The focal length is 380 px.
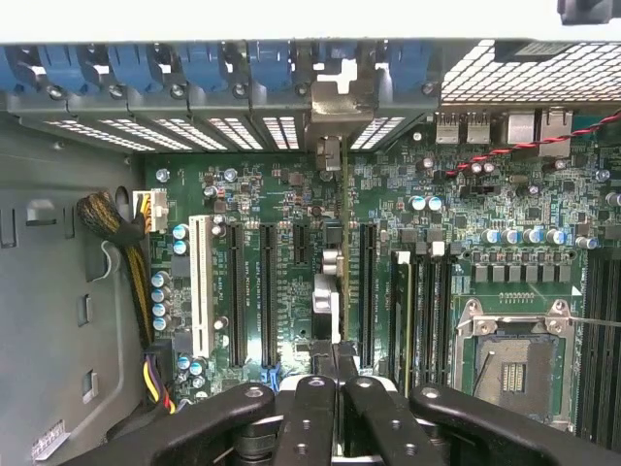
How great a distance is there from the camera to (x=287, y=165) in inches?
9.20

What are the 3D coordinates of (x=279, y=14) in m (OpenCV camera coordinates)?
(-0.006, -0.049, 0.083)

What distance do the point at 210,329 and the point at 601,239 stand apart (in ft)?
0.818

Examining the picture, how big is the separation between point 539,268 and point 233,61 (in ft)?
0.711

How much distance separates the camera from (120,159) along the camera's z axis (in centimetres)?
21.4

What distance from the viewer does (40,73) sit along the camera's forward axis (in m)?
0.120

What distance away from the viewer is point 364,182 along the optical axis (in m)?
0.234

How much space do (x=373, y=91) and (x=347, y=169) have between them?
0.110m

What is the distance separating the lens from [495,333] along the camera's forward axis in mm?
241

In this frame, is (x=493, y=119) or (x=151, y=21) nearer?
(x=151, y=21)

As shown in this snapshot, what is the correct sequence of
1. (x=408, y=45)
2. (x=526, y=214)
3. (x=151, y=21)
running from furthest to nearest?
(x=526, y=214), (x=408, y=45), (x=151, y=21)

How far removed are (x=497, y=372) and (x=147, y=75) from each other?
252 millimetres

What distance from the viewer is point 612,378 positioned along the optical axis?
244mm

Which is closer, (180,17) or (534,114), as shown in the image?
(180,17)

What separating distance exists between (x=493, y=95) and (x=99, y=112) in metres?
0.171

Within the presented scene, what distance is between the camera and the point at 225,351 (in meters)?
0.243

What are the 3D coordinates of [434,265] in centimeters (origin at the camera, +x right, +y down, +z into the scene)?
(7.7, 1.7, 23.4)

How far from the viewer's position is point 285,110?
0.128 m

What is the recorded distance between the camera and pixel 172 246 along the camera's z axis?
0.777 feet

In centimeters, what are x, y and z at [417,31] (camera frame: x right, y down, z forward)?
(2.4, -4.5, 8.3)

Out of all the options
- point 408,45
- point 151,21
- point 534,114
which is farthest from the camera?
point 534,114

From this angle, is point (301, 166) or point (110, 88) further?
point (301, 166)

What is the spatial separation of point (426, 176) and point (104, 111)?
0.177 m
